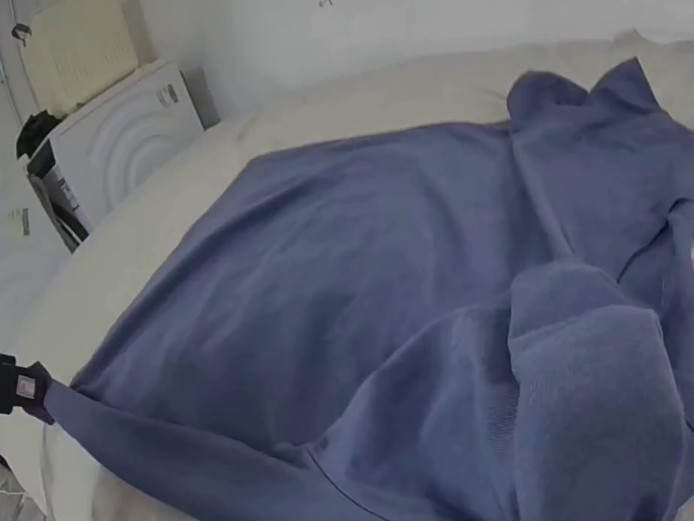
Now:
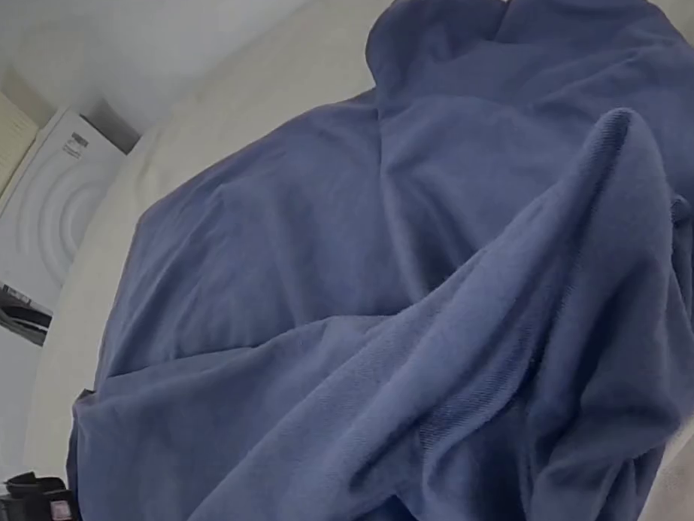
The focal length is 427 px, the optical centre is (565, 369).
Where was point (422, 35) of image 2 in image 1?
[542, 93]
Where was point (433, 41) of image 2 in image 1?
[548, 97]
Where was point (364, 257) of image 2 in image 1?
[493, 193]
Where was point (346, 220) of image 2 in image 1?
[480, 177]
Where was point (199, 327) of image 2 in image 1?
[337, 213]
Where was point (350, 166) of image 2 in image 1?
[484, 154]
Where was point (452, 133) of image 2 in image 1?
[557, 150]
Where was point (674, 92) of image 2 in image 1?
[682, 152]
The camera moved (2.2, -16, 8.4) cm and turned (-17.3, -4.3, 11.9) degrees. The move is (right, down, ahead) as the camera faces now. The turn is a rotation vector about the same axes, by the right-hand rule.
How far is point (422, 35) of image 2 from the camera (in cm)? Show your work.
In image 1: (542, 93)
Lens distortion: too large to triangulate
Depth by eye ≈ 19.0 cm
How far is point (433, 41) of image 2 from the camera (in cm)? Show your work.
In image 1: (548, 97)
Lens distortion: too large to triangulate
Depth by eye ≈ 19.3 cm
